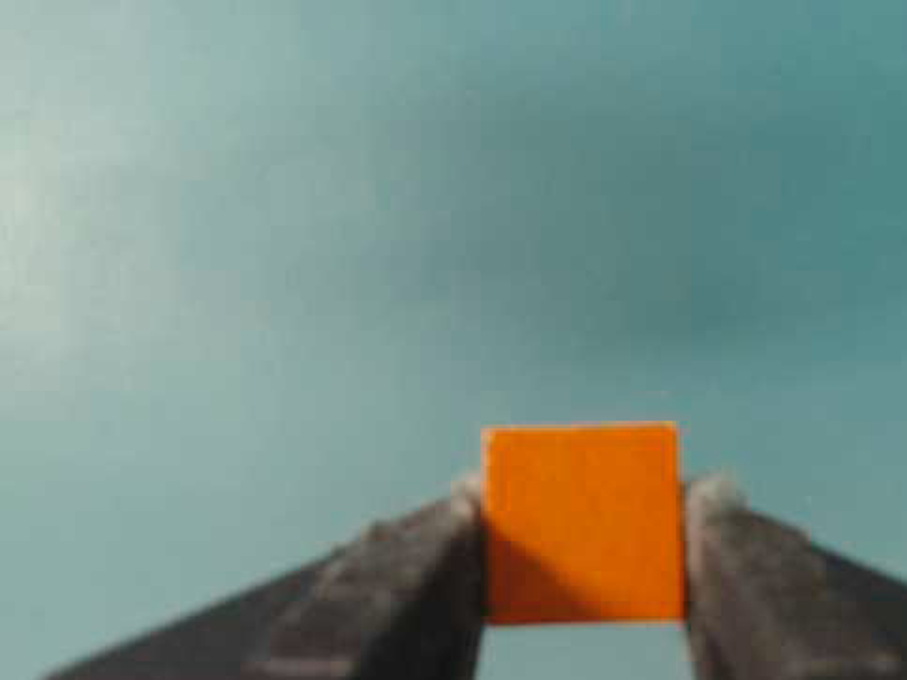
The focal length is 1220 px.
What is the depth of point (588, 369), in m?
0.323
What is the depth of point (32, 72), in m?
0.341
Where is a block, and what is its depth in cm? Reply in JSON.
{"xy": [584, 525], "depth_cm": 14.7}
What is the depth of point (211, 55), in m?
0.337
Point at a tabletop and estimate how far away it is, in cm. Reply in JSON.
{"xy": [902, 226], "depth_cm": 32.1}
